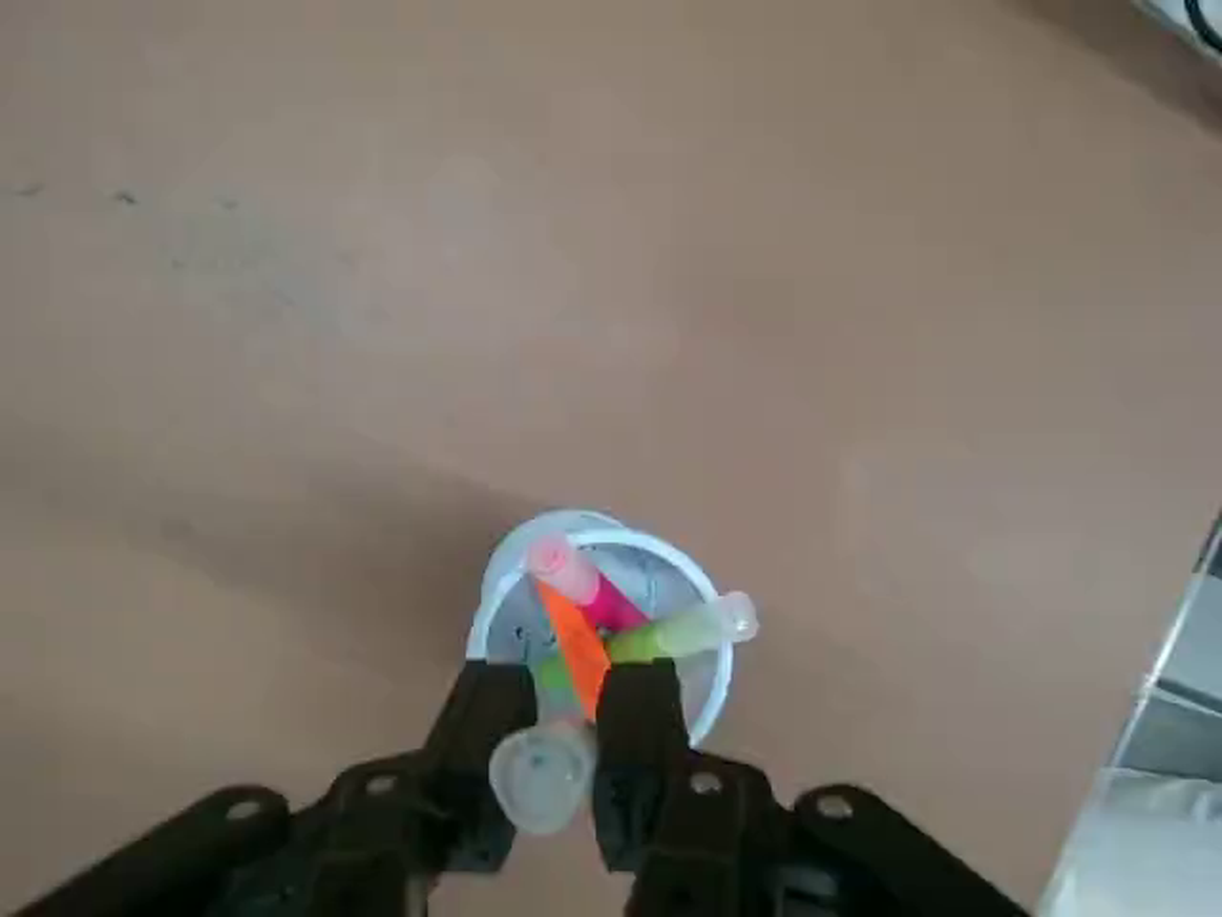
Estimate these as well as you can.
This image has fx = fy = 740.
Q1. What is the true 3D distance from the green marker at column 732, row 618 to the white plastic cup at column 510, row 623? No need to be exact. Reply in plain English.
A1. Taking depth into account, the green marker at column 732, row 618 and the white plastic cup at column 510, row 623 are 3 inches apart.

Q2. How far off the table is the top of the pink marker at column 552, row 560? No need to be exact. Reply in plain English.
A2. The top of the pink marker at column 552, row 560 is 4 inches above the table.

